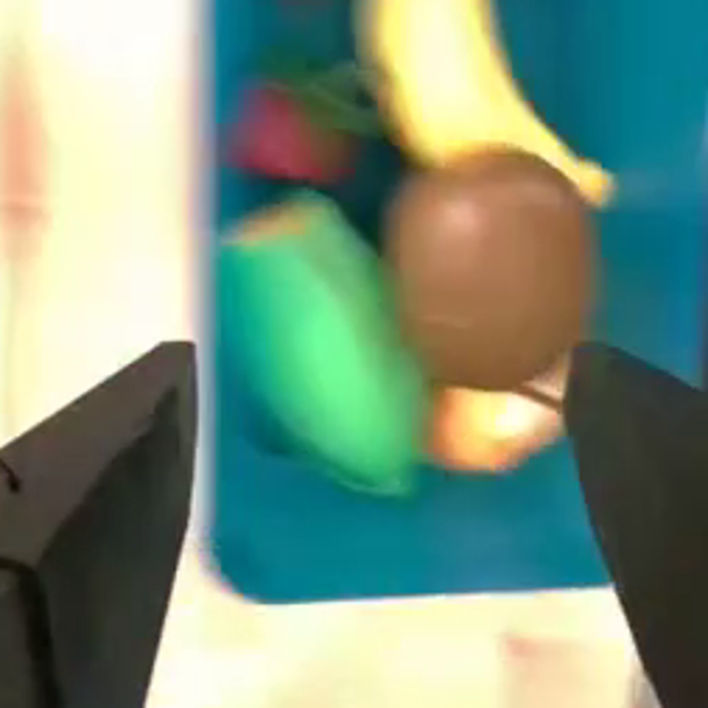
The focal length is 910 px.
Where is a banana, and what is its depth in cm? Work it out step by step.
Location: (457, 110)
Opposite edges: (389, 126), (504, 57)
Size in the image = √((504 - 389)² + (126 - 57)²) = 134 px
Physical size ≈ 3.7 cm
Distance = focal length × physical size / size in the image = 910 × 3.7 / 134 = 25.1 cm
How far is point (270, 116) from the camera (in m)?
0.25
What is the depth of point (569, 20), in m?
0.28
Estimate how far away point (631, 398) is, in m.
0.09
